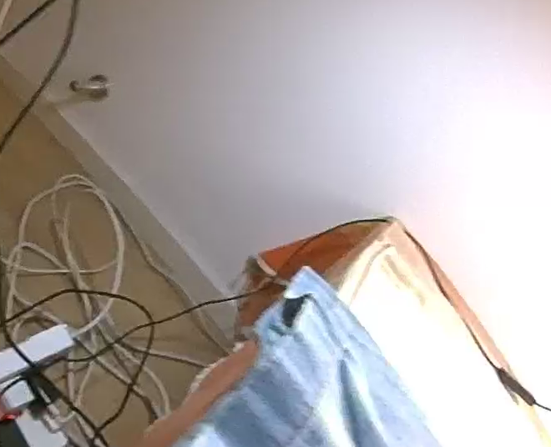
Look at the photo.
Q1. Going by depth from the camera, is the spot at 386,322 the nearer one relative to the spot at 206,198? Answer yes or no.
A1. Yes

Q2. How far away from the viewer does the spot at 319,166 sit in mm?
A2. 771 millimeters

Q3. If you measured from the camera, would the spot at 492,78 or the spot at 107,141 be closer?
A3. The spot at 492,78

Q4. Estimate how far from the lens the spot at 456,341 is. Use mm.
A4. 539 millimeters

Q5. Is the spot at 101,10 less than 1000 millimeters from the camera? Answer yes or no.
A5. Yes

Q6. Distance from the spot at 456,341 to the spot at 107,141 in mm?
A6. 658 millimeters

